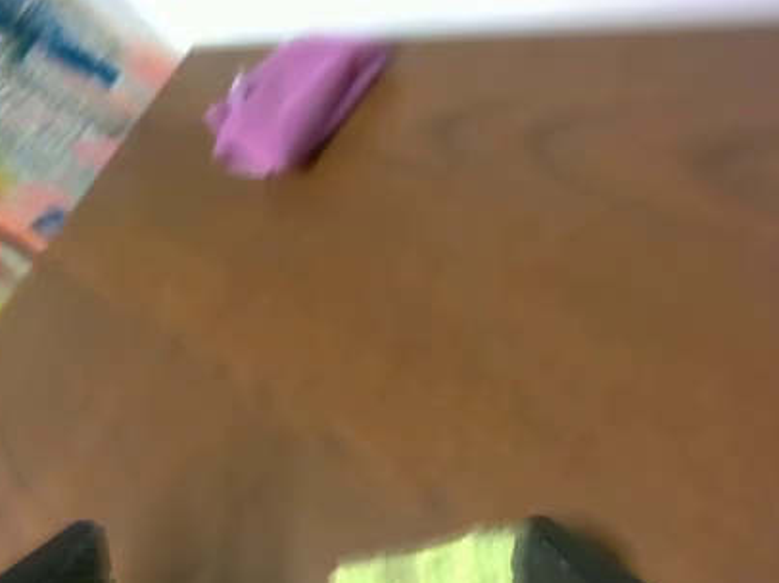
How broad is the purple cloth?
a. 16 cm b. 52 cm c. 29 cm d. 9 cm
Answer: a
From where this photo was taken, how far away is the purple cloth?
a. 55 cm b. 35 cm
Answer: a
